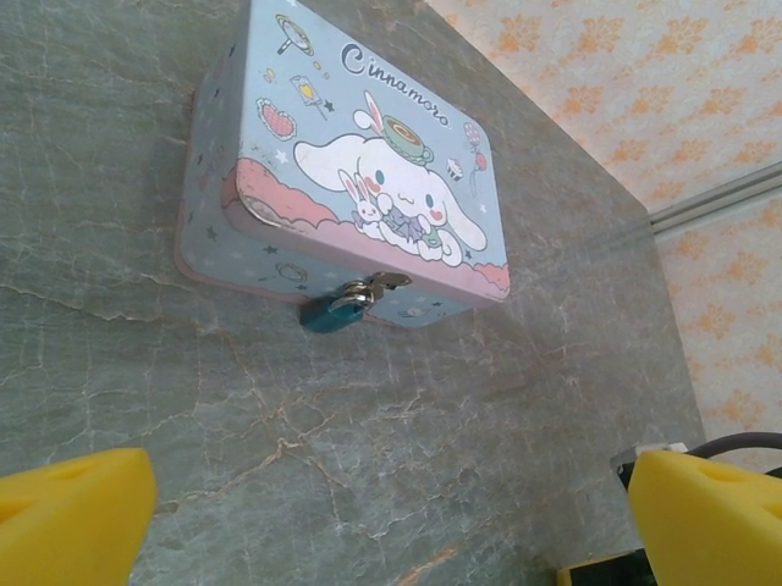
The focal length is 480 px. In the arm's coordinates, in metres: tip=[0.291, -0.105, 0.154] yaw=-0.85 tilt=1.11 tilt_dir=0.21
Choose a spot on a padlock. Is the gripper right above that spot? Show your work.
Padlock: at (330, 314)
Where the gripper would land: (142, 498)
Error right in the picture: about 0.070 m
Error up in the picture: about 0.092 m
Picture right, in the arm's axes = (cos(yaw), sin(yaw)) = (cos(-0.85), sin(-0.85)) = (0.660, -0.751)
Picture up, in the arm's axes = (-sin(yaw), cos(yaw)) = (0.751, 0.660)
Move = error right * picture right + error up * picture up = 0.070 * (0.660, -0.751) + 0.092 * (0.751, 0.660) = (0.115, 0.008) m
New position = tip + move = (0.291, -0.105) + (0.115, 0.008) = (0.406, -0.097) m
Length of the move = sqrt(0.115^2 + 0.008^2) = 0.115 m
Lined up (within 0.02 m)? 0.115 >= 0.02, so no
